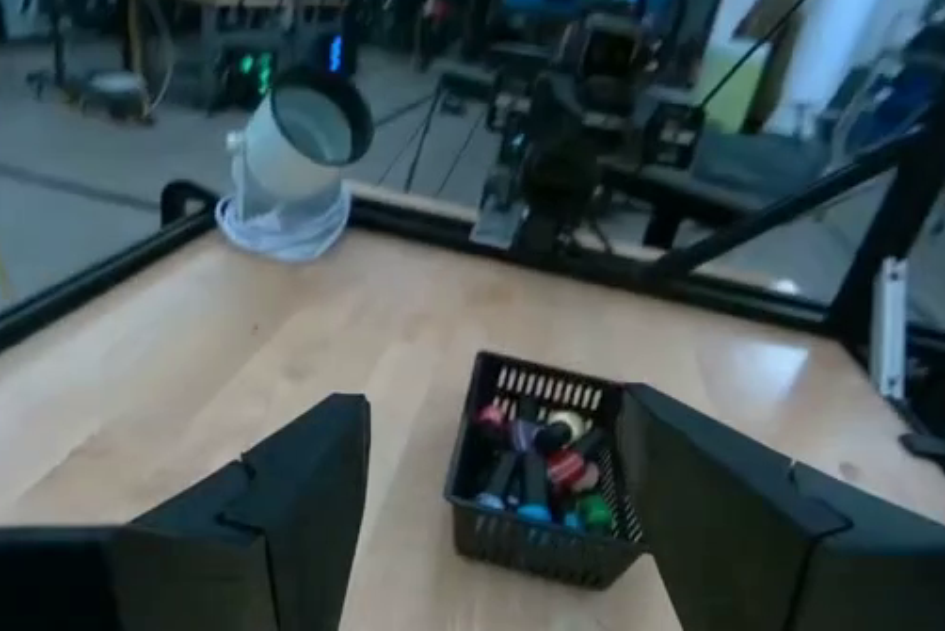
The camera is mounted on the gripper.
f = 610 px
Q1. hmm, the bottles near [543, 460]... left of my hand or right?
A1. Right

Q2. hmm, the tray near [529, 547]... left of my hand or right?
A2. Right

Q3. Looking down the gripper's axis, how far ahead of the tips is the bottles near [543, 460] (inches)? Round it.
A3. 9 inches

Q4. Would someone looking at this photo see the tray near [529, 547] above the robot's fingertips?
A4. No

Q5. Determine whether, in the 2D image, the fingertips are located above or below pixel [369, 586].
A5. Above

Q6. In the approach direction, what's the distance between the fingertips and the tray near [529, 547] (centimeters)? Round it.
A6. 17 centimeters

